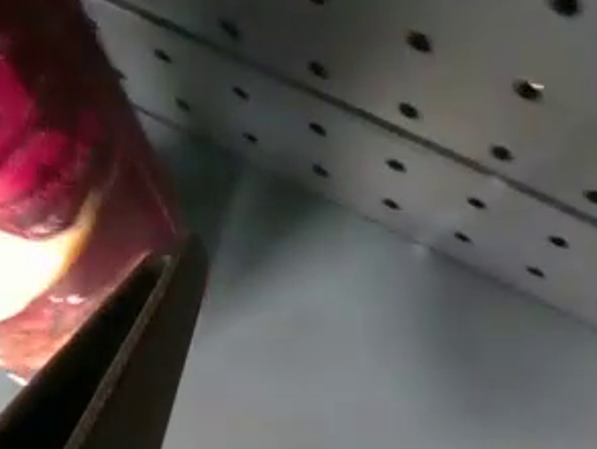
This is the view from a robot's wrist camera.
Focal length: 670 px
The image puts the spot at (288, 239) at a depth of 0.231 metres.
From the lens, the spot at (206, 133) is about 0.243 metres away.
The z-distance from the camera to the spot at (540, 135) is 0.143 metres.
